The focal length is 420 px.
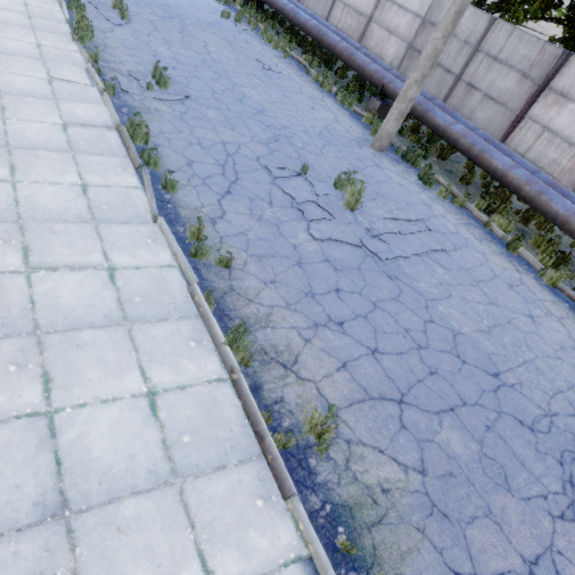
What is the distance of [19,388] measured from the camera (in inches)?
152

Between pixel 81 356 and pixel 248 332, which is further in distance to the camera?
pixel 248 332

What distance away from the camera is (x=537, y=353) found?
8212 millimetres

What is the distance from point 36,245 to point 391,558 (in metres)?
5.49

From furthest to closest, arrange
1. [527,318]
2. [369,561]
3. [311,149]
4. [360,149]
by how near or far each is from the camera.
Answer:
[360,149] → [311,149] → [527,318] → [369,561]

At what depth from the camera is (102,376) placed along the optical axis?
4.32m

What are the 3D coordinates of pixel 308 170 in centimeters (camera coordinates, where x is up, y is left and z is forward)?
(274, -43, 1037)

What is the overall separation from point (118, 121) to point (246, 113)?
4.20 meters

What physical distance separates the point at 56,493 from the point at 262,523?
1.89 metres

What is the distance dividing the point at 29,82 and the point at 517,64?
14.4m

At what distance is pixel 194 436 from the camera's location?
14.0ft

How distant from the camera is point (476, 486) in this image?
536 centimetres

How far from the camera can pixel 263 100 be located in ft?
42.3

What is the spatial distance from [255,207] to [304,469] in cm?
508

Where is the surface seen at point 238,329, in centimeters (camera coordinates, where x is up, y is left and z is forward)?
(-54, 64, 528)

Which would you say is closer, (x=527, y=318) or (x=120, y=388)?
(x=120, y=388)

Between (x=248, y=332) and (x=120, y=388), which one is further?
(x=248, y=332)

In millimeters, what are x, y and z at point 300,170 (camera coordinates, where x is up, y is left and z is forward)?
(2657, -231, 10013)

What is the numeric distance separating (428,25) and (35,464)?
63.7ft

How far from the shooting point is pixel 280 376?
536 cm

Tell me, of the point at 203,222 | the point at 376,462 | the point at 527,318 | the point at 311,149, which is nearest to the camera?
the point at 376,462

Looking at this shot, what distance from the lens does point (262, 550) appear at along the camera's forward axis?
3.76 metres

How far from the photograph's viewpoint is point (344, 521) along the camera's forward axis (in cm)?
431
